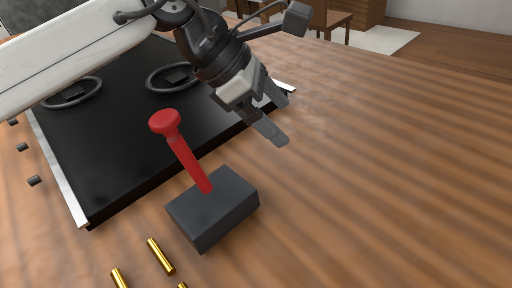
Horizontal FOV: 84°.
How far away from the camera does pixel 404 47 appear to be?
2.94 meters

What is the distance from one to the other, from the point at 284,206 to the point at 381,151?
0.25 m

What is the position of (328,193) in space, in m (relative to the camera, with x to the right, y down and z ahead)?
(0.140, 0.096, 0.550)

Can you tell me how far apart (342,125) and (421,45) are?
285.3cm

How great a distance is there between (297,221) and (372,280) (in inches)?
5.82

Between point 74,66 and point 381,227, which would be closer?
point 74,66

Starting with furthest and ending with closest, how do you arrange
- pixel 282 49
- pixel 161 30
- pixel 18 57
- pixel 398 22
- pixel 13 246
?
pixel 398 22
pixel 282 49
pixel 13 246
pixel 161 30
pixel 18 57

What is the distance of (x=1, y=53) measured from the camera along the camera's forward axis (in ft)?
0.69

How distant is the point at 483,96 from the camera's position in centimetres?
70.6

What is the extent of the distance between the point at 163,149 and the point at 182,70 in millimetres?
407

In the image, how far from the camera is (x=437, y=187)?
52.7 cm

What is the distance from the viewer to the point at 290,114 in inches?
29.84

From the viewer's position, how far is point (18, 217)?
612mm

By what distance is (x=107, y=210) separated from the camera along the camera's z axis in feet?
1.85

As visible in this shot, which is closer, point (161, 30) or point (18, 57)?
point (18, 57)

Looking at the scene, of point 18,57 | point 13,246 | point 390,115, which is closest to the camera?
point 18,57

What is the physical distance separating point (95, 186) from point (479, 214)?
0.73m

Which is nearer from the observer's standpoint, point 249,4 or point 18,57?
point 18,57

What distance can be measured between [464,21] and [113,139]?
372.8 centimetres

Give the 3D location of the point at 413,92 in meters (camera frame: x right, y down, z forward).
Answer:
(0.419, -0.137, 0.758)

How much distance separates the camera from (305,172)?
598mm

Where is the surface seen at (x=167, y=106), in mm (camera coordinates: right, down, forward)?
(-252, -107, 809)

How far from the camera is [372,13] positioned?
128.12 inches
